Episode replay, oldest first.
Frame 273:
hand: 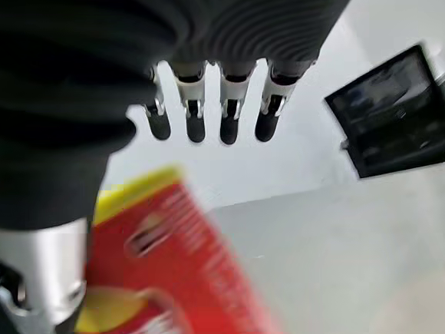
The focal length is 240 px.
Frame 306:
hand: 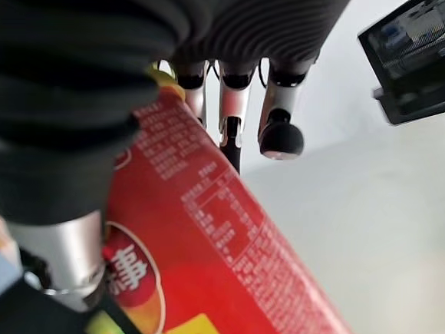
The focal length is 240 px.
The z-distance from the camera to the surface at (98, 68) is 4.9 cm.
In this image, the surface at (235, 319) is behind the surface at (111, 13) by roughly 4.7 cm.
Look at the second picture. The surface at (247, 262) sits 10.0 cm from the camera.
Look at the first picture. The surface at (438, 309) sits 20.7 cm from the camera.
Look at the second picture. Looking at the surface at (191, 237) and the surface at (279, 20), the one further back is the surface at (191, 237).
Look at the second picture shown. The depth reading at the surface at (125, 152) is 10.1 cm.
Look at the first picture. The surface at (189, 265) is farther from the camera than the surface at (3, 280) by 4.2 cm.
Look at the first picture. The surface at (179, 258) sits 10.1 cm from the camera.
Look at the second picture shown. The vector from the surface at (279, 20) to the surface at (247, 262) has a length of 8.7 cm.
